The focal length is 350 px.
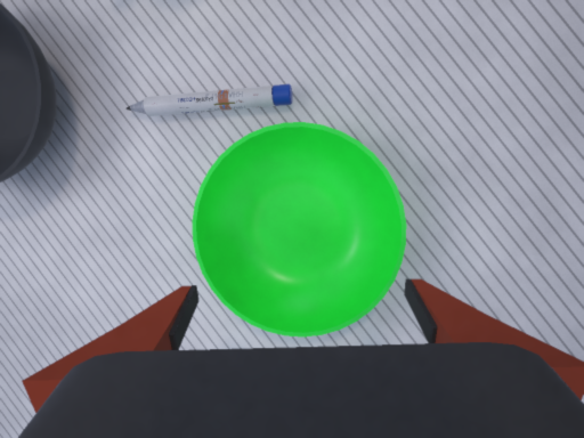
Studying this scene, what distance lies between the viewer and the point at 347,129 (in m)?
0.259

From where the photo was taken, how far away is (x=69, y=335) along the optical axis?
12.26 inches

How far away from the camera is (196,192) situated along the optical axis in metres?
0.281

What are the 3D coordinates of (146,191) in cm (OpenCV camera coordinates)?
(-11.9, -2.3, 28.8)

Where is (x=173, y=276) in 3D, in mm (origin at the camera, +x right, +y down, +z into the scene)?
(-97, 47, 291)

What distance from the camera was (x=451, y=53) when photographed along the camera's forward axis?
243 millimetres

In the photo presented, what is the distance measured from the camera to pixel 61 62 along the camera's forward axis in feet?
0.948

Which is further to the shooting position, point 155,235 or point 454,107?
point 155,235

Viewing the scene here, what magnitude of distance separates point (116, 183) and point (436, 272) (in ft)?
0.857

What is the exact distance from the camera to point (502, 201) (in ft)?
0.810

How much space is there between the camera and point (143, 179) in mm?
287

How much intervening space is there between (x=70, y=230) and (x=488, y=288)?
0.337m

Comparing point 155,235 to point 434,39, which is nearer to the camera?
point 434,39

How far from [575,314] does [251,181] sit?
0.247 metres

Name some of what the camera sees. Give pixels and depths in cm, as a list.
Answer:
- marker (215, 100): 25.8 cm
- bowl (299, 229): 26.7 cm

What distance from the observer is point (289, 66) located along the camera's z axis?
0.857 ft

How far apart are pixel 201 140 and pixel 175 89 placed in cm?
4.5
